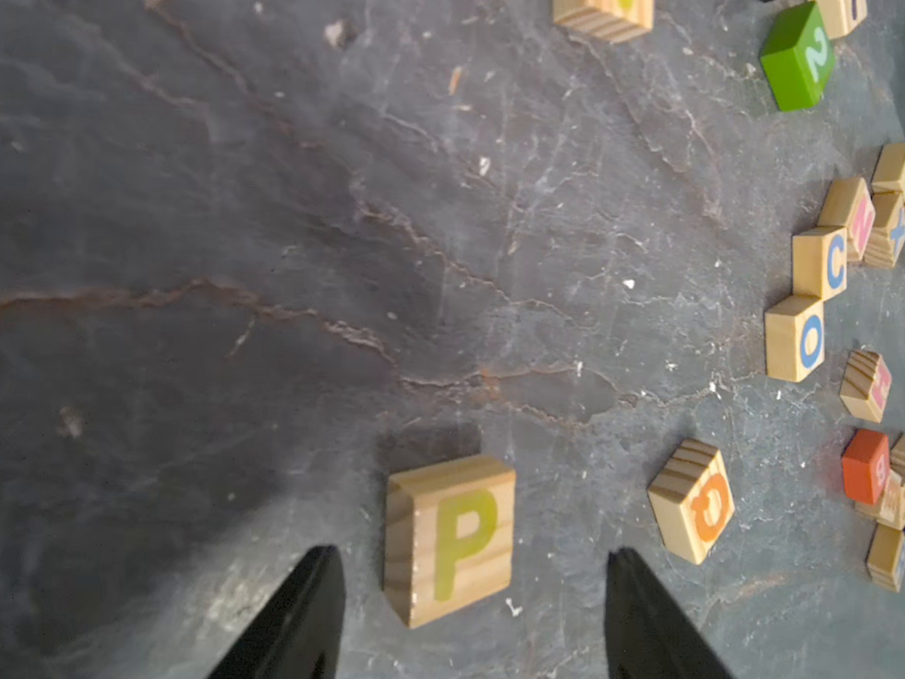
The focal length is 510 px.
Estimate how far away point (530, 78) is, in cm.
14.4
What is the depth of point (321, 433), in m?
0.115
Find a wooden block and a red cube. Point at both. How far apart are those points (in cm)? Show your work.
Wooden block: at (450, 503), depth: about 11.9 cm
Red cube: at (867, 452), depth: about 30.1 cm
Gap in the image plane: about 24.5 cm
Depth gap = 30.1 - 11.9 = 18.2 cm
Straight-line distance = sqrt(gap in the image plane^2 + depth gap^2) = sqrt(24.5^2 + 18.2^2) = 30.5 cm
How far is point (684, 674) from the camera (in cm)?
6.6
